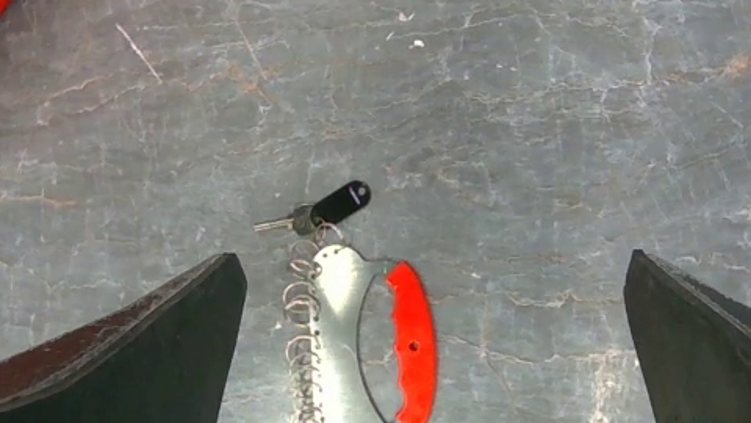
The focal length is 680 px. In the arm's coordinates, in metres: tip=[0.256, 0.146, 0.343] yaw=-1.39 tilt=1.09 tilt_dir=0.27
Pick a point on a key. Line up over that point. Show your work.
Key: at (344, 201)
Going straight down, the gripper lands at: (515, 306)
Error right in the picture ≈ -0.122 m
Error up in the picture ≈ 0.076 m
Picture right, in the arm's axes = (cos(yaw), sin(yaw)) = (cos(-1.39), sin(-1.39)) = (0.180, -0.984)
Picture up, in the arm's axes = (-sin(yaw), cos(yaw)) = (0.984, 0.180)
Move = error right * picture right + error up * picture up = -0.122 * (0.180, -0.984) + 0.076 * (0.984, 0.180) = (0.053, 0.134) m
Goal = tip + move = (0.256, 0.146) + (0.053, 0.134) = (0.309, 0.280) m
Distance to move = sqrt(0.053^2 + 0.134^2) = 0.144 m
Lined up to begin with (within 0.02 m)? 0.144 >= 0.02, so no
